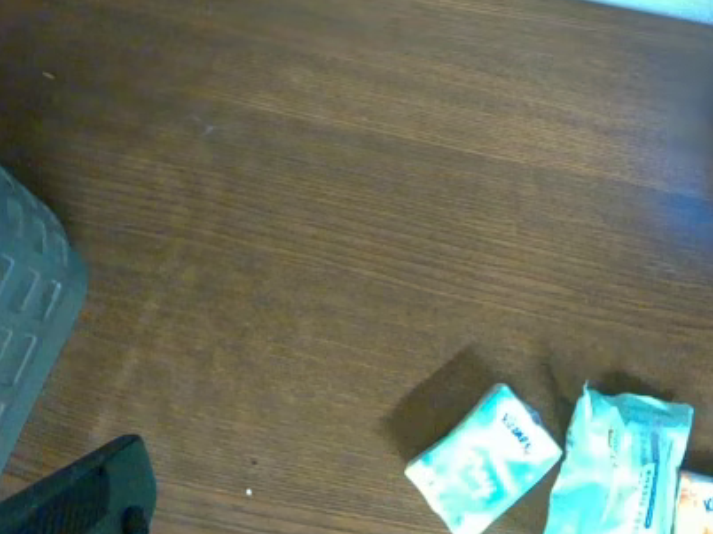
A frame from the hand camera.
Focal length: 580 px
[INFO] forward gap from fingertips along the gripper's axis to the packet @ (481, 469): 162 mm.
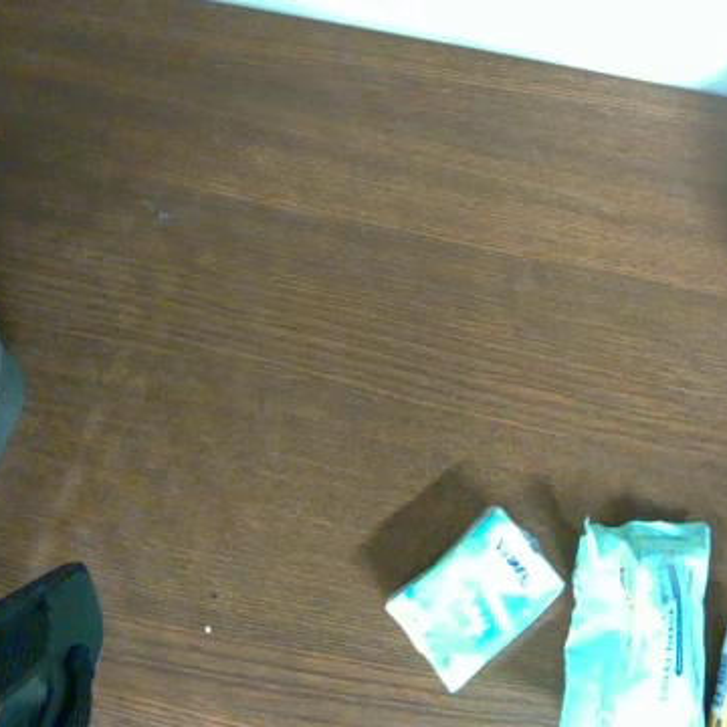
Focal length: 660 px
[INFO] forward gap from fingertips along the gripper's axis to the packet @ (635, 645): 144 mm.
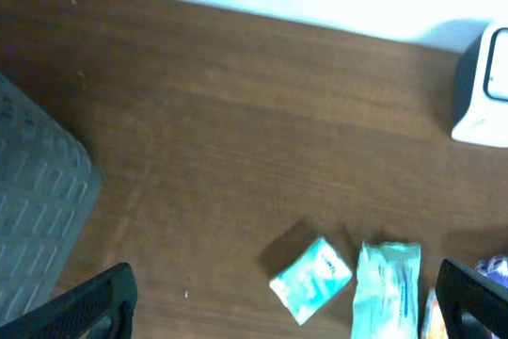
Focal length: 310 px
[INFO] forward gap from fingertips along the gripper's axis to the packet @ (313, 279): 164 mm.
